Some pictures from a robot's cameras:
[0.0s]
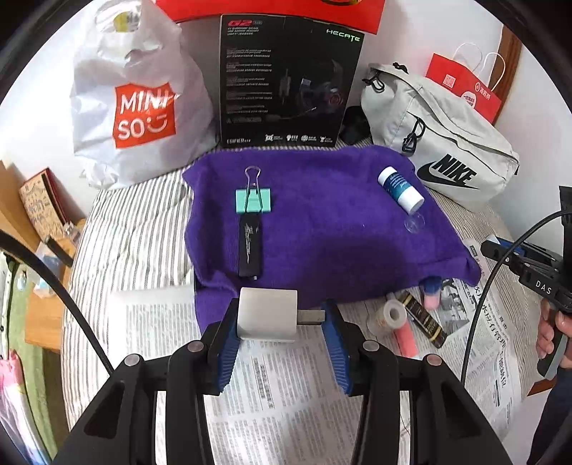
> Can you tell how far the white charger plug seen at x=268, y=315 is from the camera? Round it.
10 cm
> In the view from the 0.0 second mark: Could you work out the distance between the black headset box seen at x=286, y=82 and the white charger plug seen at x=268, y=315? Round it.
32 cm
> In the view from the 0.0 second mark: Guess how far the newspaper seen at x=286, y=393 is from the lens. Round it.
16 cm
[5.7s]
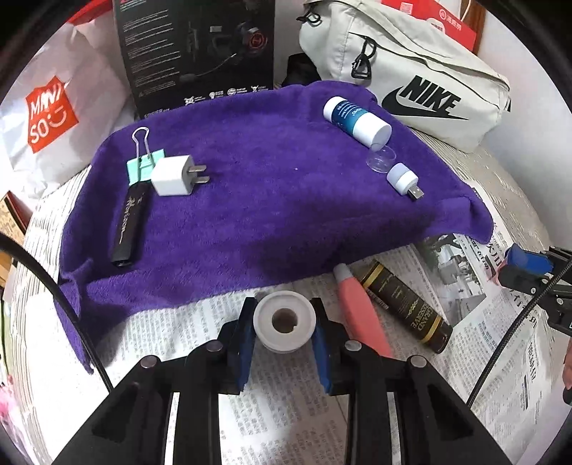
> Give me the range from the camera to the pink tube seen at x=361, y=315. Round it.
11 cm
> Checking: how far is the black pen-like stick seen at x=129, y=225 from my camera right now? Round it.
14 cm
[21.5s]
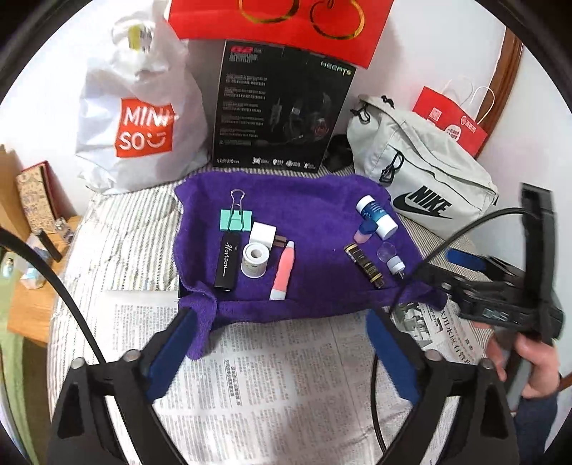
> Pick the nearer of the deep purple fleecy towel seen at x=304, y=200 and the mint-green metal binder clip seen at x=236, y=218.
the mint-green metal binder clip
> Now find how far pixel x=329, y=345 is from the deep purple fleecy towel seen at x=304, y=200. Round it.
23 cm
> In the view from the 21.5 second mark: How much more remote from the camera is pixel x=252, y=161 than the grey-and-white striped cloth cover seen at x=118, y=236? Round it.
13 cm
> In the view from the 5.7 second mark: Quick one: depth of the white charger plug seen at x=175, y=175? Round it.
14 cm
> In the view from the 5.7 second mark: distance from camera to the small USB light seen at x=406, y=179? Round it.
16 cm
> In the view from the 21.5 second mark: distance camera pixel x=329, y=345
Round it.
22 cm
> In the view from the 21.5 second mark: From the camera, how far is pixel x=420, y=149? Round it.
33 cm
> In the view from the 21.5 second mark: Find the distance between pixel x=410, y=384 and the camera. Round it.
6 cm
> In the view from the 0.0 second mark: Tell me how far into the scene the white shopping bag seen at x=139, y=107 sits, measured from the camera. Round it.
18 cm
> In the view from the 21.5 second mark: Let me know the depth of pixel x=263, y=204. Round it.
33 cm
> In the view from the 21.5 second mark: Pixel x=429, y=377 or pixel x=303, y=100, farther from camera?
pixel x=303, y=100
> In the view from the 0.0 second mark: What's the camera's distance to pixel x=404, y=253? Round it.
25 cm
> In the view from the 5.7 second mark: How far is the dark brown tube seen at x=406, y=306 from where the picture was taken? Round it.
12 cm
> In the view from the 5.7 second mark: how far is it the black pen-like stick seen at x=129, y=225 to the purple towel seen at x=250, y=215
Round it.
9 cm
